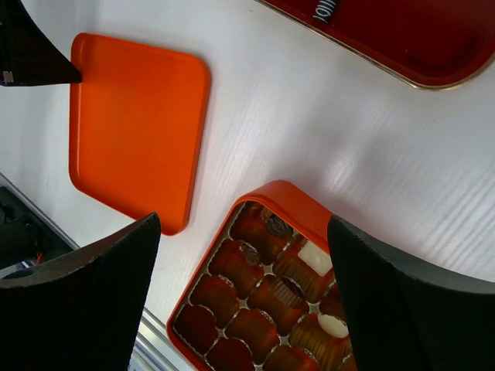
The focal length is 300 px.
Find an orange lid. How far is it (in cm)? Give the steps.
Location: (140, 100)
Edges: (117, 210), (144, 45)
Size in the image = √((144 - 117)² + (210 - 45)²) = 167 px
Real size ≈ 19.1 cm
Depth = focal length × real size / size in the image = 300 × 19.1 / 167 = 34.3 cm
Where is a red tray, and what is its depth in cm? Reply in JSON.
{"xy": [434, 44], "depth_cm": 19.5}
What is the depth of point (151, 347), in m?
0.394
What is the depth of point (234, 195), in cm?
29.0
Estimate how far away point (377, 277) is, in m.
0.093
